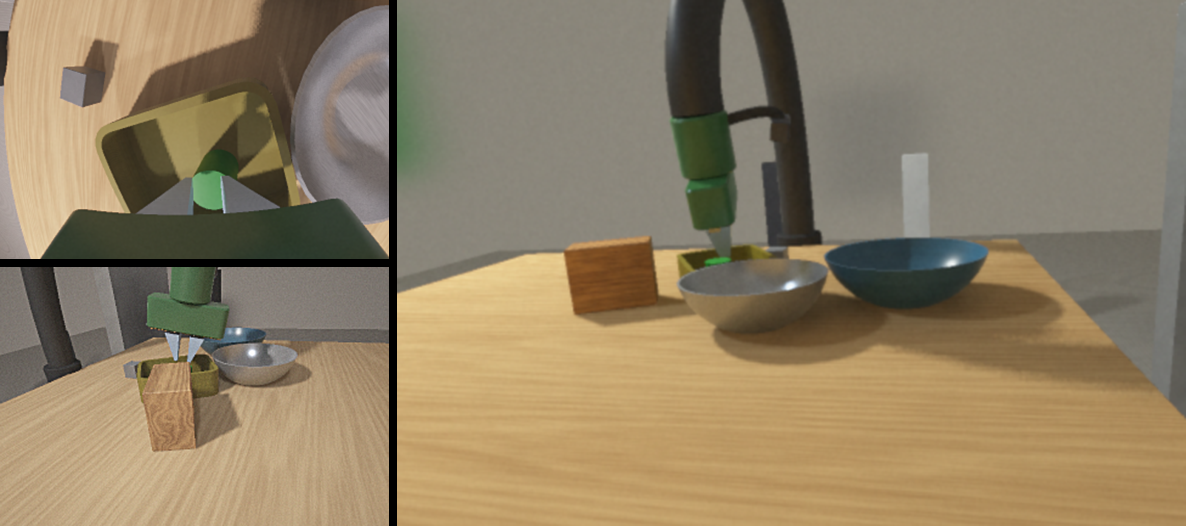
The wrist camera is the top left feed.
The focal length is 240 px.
Along the camera's viewing axis, the bowl located at (379, 114) is 17 centimeters out.
Counting only the direction the gripper points, the block located at (82, 85) is ahead of the jaw tips by 5 centimeters.
Along the gripper's pointing direction, the tray located at (194, 134) lies ahead of the fingertips by 6 centimeters.
I need to move sideways to line up with the block located at (82, 85), and the move is 11 centimeters to the left.
